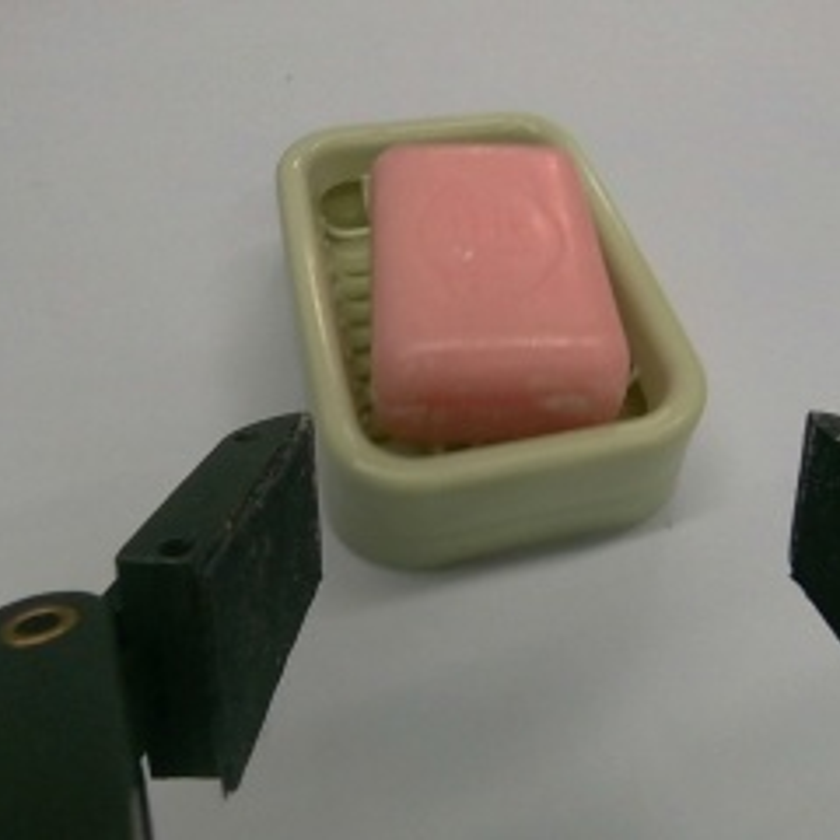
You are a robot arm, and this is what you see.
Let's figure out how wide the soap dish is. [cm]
approximately 8.4 centimetres
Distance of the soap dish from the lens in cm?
approximately 15.5 centimetres
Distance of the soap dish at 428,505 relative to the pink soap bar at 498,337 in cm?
approximately 3.7 centimetres
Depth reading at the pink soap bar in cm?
approximately 15.7 centimetres
